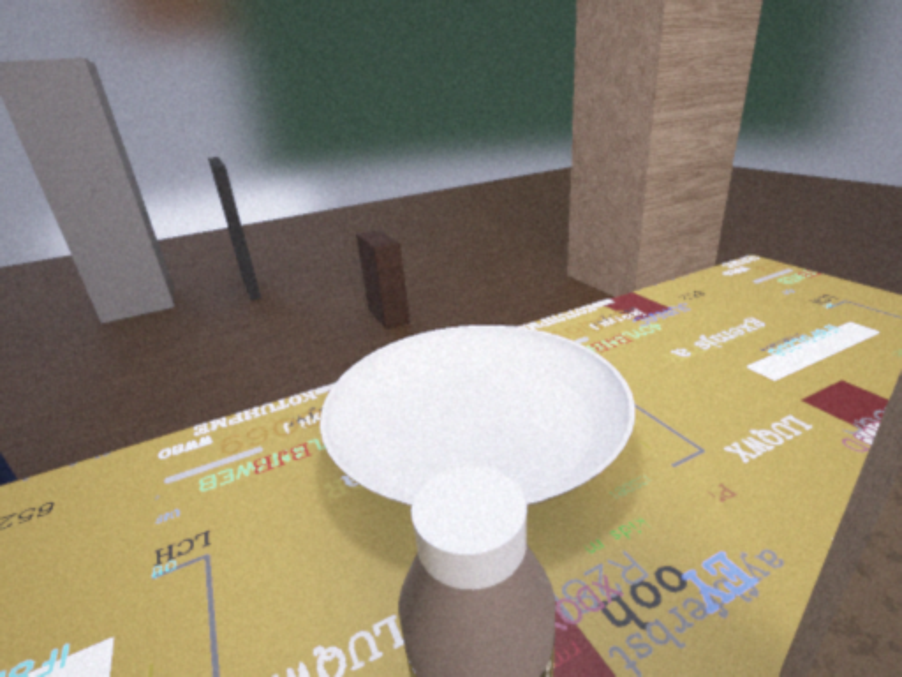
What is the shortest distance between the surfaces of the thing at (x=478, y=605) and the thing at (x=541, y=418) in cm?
6.4
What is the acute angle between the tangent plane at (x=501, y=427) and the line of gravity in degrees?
90
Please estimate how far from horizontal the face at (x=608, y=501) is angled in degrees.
0
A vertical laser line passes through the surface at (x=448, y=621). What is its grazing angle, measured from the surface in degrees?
23
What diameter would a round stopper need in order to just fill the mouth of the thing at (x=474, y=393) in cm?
20.4
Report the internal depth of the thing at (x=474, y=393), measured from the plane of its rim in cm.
2.1
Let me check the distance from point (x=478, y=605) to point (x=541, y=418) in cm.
23.0
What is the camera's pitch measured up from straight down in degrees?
62
